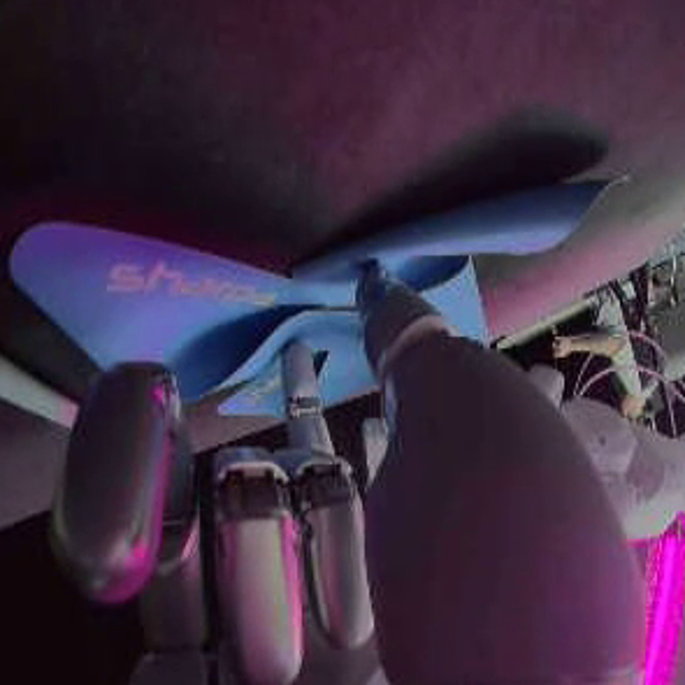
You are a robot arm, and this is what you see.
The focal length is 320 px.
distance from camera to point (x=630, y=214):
17.7 centimetres
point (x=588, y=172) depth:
11.0 centimetres
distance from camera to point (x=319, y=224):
9.3 centimetres
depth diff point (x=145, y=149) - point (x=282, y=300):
-7.0 centimetres
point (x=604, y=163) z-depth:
10.4 centimetres
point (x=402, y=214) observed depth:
10.4 centimetres
